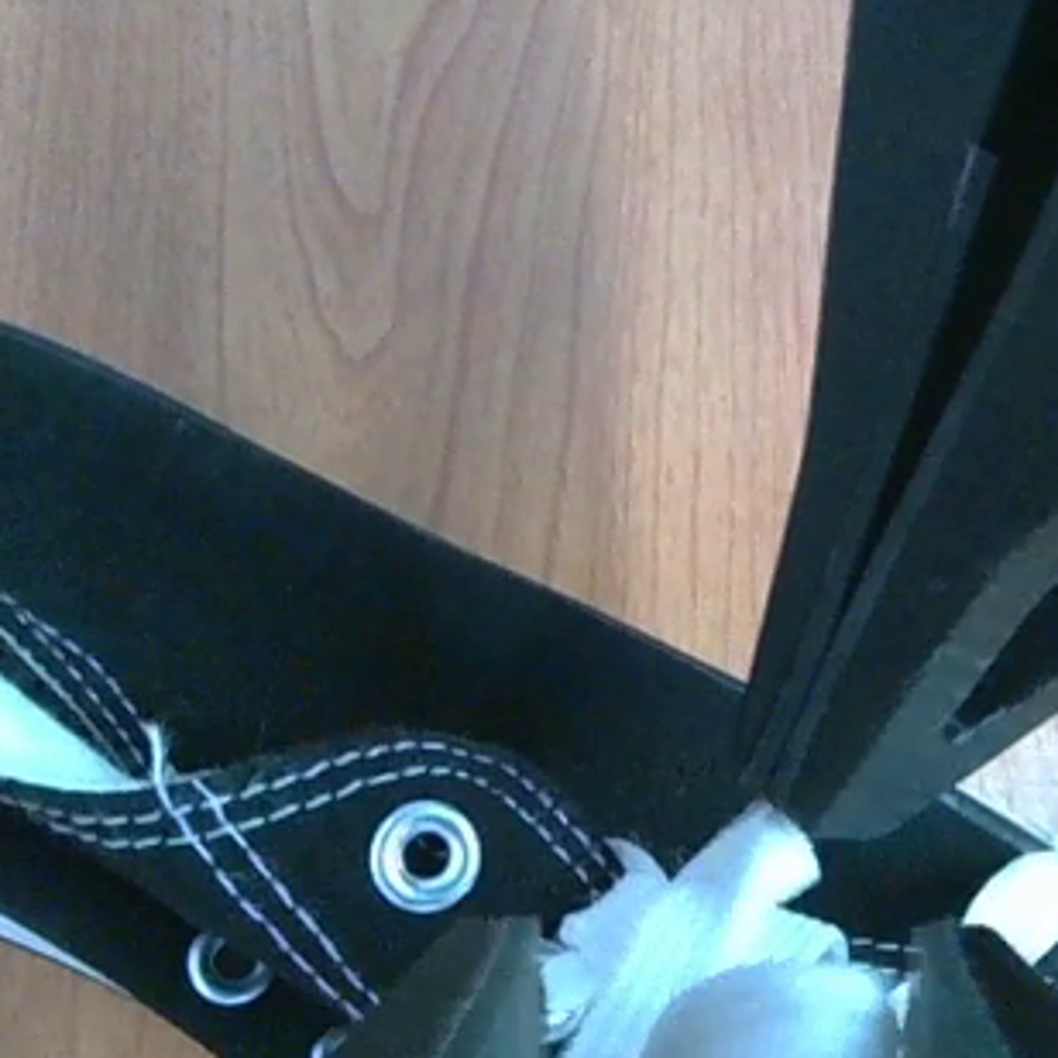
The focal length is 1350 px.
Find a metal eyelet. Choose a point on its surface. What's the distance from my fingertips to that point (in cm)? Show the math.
Where the fingertips would meet: at (729, 1006), depth ≈ 9.5 cm
Metal eyelet: at (424, 843), depth ≈ 12.8 cm
Ahead = object depth - fingertip depth = 12.8 - 9.5 = 3.3 cm
Right of the fingertips ≈ -2.9 cm
Down from the fingertips ≈ -0.4 cm
Total distance = √(ahead² + right² + down²) = √(3.3² + (-2.9)² + (-0.4)²) = 4.4 cm
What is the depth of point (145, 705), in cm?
14.6
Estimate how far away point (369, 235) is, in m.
0.215
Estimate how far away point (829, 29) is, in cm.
26.2
